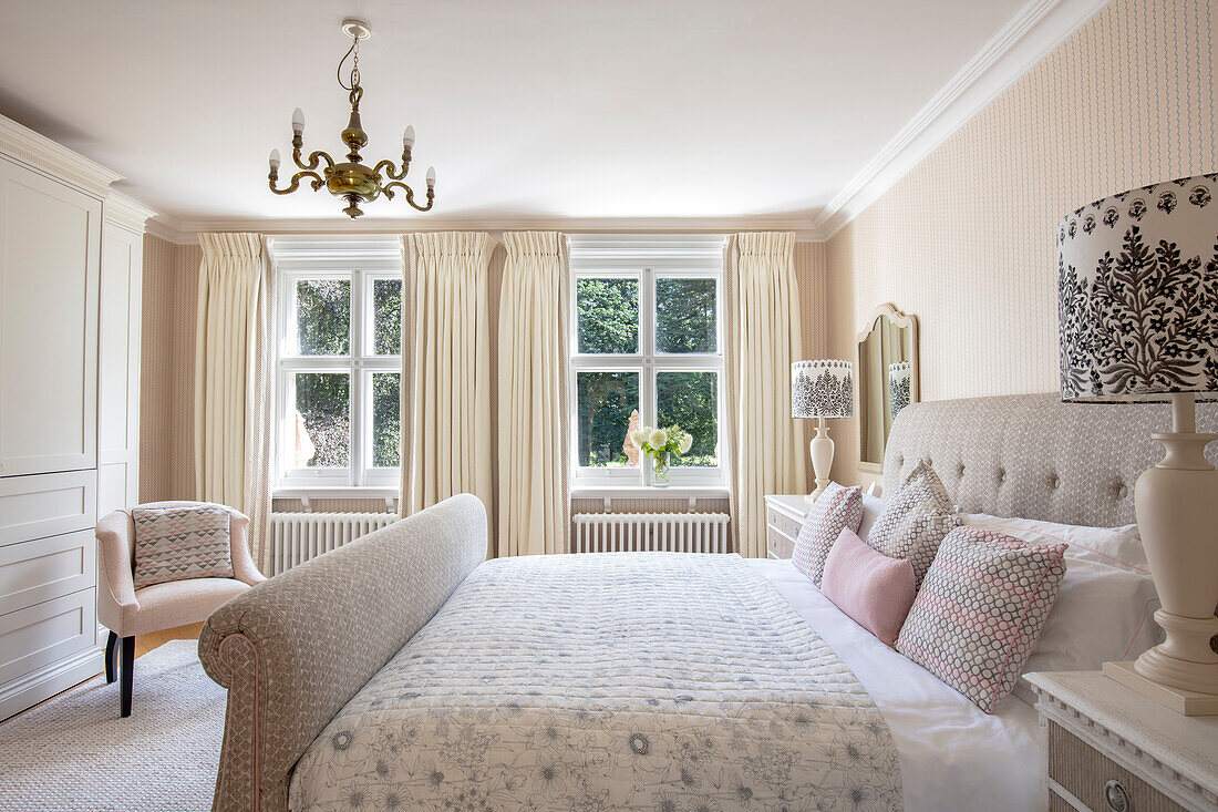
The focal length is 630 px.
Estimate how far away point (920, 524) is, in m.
1.81
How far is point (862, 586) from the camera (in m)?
1.71
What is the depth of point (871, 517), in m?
2.24
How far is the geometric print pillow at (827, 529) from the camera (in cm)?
228.3
